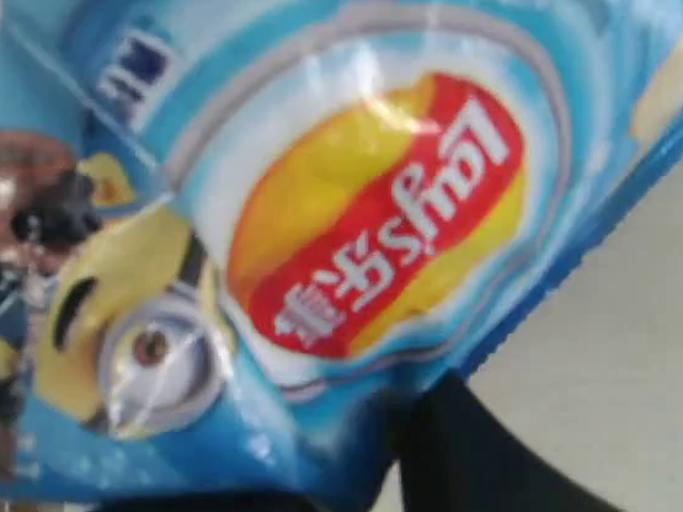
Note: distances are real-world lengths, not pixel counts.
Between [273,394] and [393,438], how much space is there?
0.085ft

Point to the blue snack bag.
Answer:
(364, 206)

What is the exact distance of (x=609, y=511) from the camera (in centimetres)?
6.4

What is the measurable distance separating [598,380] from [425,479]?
0.066 m

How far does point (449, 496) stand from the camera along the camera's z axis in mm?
67

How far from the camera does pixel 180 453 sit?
6.6 centimetres

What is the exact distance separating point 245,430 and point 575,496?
3.7 cm

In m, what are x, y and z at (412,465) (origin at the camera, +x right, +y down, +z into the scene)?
(0.011, 0.033, 0.097)

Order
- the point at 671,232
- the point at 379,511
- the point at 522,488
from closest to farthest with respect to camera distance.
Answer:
the point at 522,488, the point at 671,232, the point at 379,511

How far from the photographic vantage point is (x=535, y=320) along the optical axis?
13.4 centimetres

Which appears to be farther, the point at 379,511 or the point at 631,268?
the point at 379,511

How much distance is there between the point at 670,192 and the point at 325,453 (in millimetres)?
91

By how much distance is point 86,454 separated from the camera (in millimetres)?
65

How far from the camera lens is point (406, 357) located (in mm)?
81

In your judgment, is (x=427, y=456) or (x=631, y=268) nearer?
(x=427, y=456)

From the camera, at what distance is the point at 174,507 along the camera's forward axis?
0.063m

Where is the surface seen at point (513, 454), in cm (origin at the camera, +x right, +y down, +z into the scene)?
(2.2, 2.5, 7.7)

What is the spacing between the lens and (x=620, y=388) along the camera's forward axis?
0.135m
